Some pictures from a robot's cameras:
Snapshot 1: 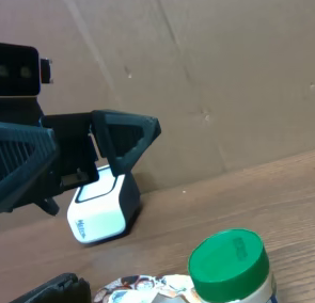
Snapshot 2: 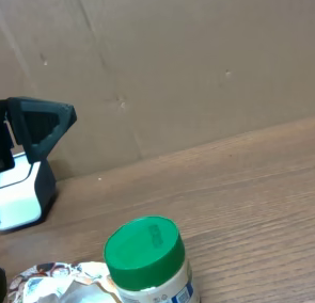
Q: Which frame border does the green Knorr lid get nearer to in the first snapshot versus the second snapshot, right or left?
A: right
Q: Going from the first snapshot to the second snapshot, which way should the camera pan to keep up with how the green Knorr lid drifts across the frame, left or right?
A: left
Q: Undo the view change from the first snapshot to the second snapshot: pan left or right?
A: left
